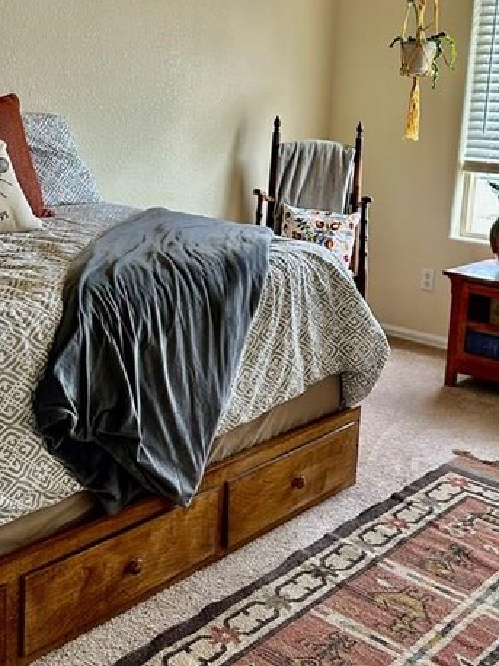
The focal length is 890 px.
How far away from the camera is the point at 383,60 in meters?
4.62

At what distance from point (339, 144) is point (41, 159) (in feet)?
5.74

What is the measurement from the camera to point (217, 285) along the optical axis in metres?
2.24

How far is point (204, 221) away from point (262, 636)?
3.88ft

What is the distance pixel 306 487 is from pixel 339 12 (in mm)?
3021

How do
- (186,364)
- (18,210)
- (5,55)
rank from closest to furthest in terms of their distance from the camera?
(186,364) < (18,210) < (5,55)

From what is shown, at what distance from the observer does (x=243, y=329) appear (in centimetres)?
231

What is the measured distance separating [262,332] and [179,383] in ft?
1.19

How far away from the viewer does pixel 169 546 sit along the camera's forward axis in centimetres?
228

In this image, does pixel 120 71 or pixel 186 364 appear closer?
pixel 186 364

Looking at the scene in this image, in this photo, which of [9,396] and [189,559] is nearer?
[9,396]

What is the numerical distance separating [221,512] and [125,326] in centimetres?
67

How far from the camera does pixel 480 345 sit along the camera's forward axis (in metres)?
3.94

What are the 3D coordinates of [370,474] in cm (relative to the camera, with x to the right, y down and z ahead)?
(41, 48, 306)

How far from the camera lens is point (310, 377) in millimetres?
2613

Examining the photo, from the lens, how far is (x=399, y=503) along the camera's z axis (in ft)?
9.35

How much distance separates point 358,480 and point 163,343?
117cm

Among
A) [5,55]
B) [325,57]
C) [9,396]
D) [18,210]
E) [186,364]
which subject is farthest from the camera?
[325,57]

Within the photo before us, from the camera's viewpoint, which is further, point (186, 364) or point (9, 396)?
point (186, 364)

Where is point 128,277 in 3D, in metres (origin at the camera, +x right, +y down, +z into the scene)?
(-0.28, -0.13, 2.07)

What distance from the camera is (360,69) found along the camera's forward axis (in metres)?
4.72

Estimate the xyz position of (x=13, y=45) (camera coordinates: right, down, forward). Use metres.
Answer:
(-0.89, -1.09, 3.34)

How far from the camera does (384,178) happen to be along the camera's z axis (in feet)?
15.5
